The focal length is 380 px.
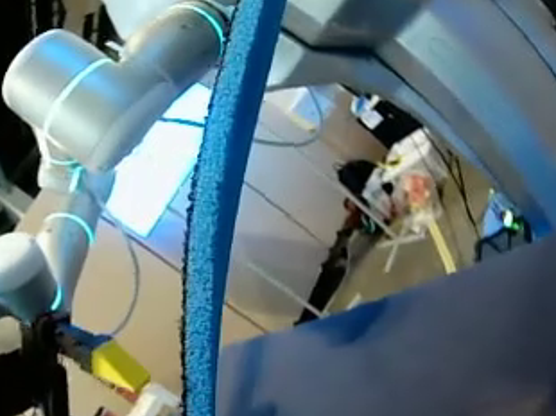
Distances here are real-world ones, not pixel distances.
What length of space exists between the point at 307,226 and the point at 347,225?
338 mm

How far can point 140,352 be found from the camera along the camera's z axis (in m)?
1.921

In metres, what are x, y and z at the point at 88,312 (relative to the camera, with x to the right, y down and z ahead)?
(-1.035, 0.558, 1.838)

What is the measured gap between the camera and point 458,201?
6.328ft

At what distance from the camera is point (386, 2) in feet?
1.371

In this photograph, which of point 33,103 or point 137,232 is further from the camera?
point 137,232

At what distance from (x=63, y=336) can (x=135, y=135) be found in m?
0.248

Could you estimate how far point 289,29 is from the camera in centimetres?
51.5

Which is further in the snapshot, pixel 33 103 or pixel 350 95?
pixel 350 95

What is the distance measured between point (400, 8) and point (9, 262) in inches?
23.29

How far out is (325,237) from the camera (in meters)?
2.813

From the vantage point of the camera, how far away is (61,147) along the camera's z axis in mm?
386

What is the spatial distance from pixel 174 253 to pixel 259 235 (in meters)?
0.616

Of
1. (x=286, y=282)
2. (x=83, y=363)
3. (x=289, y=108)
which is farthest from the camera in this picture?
(x=289, y=108)

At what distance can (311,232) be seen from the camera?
9.070 feet

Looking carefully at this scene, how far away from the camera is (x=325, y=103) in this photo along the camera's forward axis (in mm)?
2897

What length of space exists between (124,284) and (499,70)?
2.026 metres

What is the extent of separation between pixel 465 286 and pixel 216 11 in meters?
0.489

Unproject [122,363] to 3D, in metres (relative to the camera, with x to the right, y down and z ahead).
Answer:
(-0.101, 0.101, 0.219)

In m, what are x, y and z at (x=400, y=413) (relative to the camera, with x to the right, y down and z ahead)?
(0.129, 0.190, 0.318)

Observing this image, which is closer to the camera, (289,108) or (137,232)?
(137,232)

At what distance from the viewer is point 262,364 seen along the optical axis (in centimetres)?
67.7

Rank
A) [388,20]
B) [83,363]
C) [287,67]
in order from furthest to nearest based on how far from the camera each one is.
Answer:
[287,67] → [388,20] → [83,363]
